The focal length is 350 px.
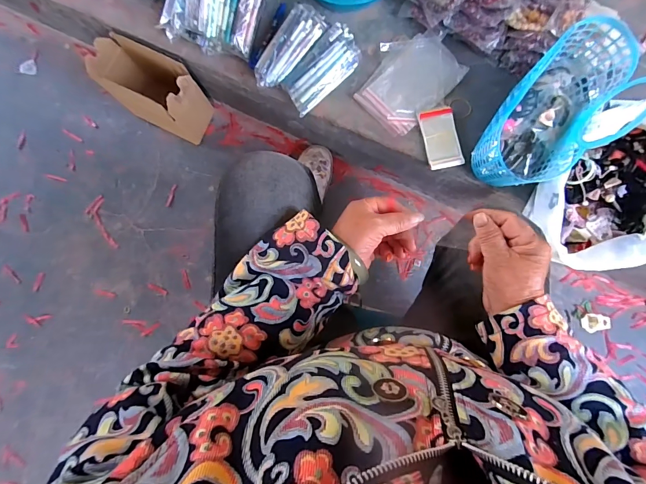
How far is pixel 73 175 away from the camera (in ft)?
2.96

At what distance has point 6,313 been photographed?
903mm

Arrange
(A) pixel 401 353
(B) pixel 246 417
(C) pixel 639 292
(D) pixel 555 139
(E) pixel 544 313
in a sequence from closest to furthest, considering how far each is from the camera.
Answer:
(B) pixel 246 417
(A) pixel 401 353
(E) pixel 544 313
(D) pixel 555 139
(C) pixel 639 292

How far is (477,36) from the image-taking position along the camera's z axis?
667mm

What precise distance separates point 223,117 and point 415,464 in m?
0.94

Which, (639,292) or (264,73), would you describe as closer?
(264,73)

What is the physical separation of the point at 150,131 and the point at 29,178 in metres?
0.34

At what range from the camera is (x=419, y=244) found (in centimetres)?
85.3

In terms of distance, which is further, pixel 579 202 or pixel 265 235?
pixel 579 202

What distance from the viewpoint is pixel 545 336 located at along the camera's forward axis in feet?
1.05

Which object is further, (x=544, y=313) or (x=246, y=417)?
(x=544, y=313)

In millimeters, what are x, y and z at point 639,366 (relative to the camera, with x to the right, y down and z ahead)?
(750, 295, 823)

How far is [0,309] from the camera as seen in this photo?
2.962 ft

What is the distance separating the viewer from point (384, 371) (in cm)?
25.7

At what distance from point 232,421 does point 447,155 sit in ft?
2.03

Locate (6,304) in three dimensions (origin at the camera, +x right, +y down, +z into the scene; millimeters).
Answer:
(-824, 162, 903)

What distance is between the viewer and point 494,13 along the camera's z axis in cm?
64.5

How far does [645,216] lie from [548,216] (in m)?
0.20

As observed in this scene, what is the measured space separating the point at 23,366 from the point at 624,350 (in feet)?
4.83

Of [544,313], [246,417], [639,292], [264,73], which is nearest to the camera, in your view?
[246,417]

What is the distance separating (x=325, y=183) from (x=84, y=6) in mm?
657

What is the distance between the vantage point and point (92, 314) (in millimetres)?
883

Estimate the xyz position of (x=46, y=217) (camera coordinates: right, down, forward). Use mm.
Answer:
(-716, -62, 899)
